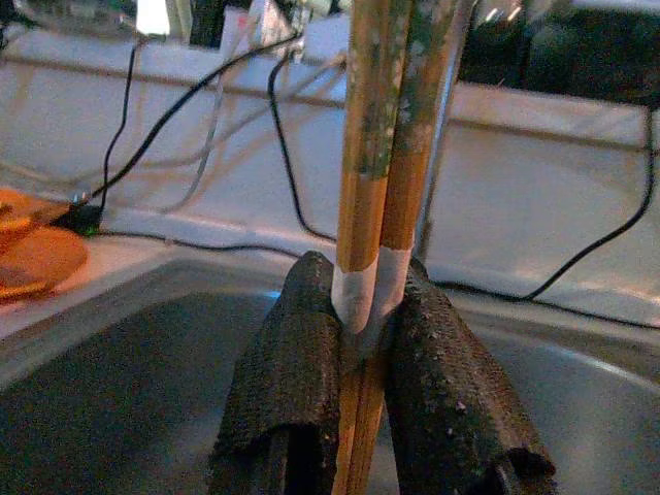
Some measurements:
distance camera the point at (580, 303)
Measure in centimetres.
The point at (580, 303) sits about 47.7 cm away.
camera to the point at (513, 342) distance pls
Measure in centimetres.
Approximately 40.4 cm.
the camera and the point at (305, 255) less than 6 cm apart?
No.
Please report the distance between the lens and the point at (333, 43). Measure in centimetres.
It's about 42.6 cm away.
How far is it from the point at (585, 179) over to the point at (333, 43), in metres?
It comes to 0.311 m.
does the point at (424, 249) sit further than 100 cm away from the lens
No.
